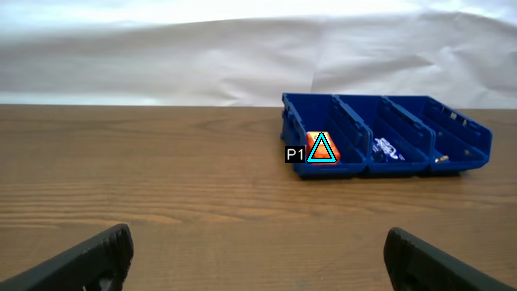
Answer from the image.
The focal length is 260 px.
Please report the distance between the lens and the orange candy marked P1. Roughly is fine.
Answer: ~398mm
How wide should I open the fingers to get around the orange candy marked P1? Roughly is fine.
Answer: ~46mm
